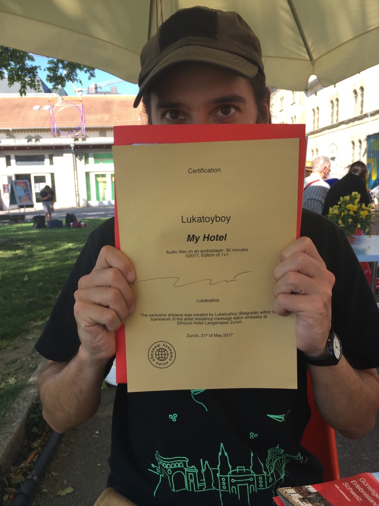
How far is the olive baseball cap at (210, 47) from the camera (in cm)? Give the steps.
Opposite edges: (138, 76), (260, 46)
Actual size ≈ 17.2 cm
Size in pixels = √((260 - 138)² + (76 - 46)²) = 126 px
Focal length ≈ 420 px
Depth = focal length × actual size / size in pixels = 420 × 17.2 / 126 = 57.3 cm
